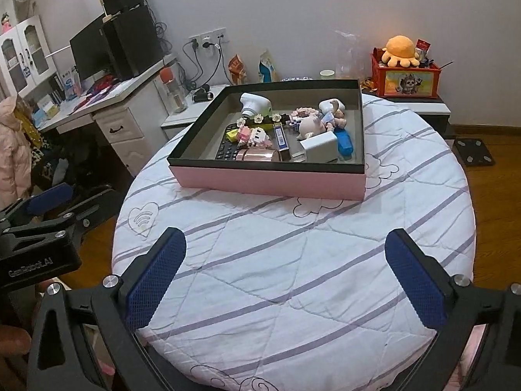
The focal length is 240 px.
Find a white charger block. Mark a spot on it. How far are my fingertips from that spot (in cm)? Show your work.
Where the fingertips would meet: pixel (286, 229), depth ~ 12.9 cm
White charger block: pixel (319, 148), depth ~ 32.3 cm
Forward = object depth - fingertip depth = 32.3 - 12.9 = 19.4 cm
Right of the fingertips ~ 4.7 cm
Down from the fingertips ~ -5.7 cm
Total distance = sqrt(forward**2 + right**2 + down**2) = sqrt(19.4**2 + 4.7**2 + (-5.7)**2) = 20.8 cm
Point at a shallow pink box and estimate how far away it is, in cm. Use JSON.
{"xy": [192, 162], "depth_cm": 32.1}
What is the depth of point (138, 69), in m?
1.020
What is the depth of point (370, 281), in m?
0.210
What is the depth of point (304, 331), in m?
0.184
